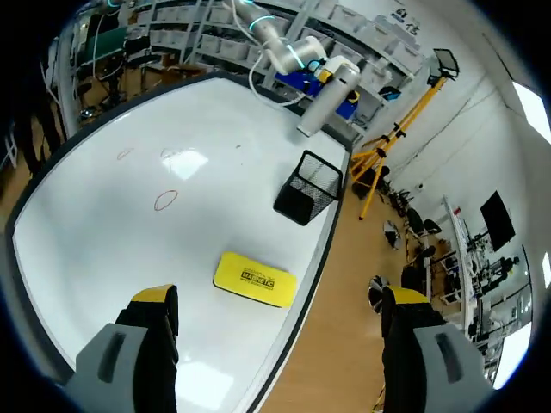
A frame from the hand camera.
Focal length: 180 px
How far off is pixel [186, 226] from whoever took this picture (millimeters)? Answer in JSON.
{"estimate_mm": 244}
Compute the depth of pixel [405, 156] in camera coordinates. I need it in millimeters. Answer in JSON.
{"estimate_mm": 1990}
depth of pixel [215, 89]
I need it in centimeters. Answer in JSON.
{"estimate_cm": 48.4}
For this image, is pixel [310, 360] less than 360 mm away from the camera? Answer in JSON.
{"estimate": false}
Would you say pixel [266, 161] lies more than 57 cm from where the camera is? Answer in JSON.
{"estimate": false}
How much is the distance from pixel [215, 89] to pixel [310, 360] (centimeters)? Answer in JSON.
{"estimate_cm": 145.2}
